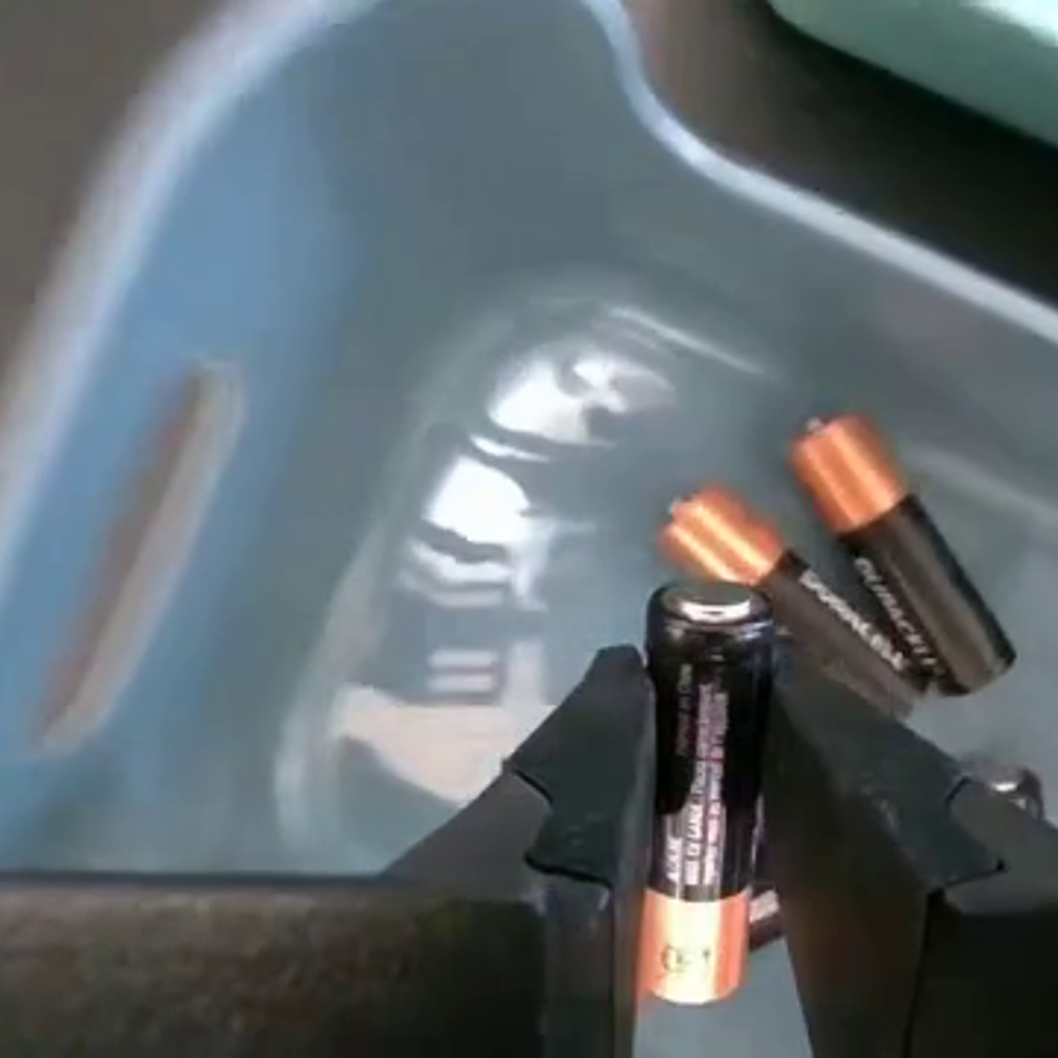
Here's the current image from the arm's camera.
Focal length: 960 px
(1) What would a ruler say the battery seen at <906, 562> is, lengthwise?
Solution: close to 2 in
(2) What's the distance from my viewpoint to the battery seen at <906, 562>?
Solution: About 6 in from the camera.
